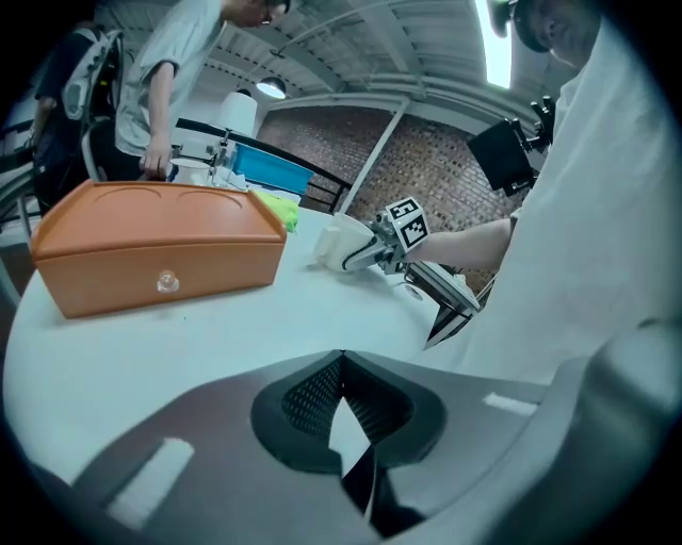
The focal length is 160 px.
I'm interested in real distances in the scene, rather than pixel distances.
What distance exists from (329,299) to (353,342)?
0.074 metres

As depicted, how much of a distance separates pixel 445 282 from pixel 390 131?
2155mm

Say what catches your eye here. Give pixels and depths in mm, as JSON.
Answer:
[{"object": "cup", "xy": [338, 242], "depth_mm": 287}]

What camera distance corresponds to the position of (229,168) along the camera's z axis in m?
0.377

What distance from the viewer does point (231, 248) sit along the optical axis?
5.26 inches

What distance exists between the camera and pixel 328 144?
237.8cm

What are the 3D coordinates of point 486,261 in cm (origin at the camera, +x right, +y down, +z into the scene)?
(30.7, -2.2, 27.0)

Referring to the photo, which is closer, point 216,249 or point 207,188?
point 216,249

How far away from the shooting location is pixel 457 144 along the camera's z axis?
4.487 feet

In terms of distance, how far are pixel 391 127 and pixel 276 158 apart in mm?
2118

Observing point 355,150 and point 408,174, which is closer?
point 408,174

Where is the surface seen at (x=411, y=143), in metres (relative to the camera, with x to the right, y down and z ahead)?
(0.929, -1.684, 1.665)

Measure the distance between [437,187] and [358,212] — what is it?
41.85 inches

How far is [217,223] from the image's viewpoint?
13.5 centimetres

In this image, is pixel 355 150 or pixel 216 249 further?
pixel 355 150

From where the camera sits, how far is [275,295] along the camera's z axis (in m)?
0.197

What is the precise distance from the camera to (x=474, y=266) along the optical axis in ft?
0.953

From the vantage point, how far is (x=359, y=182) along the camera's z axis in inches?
82.56
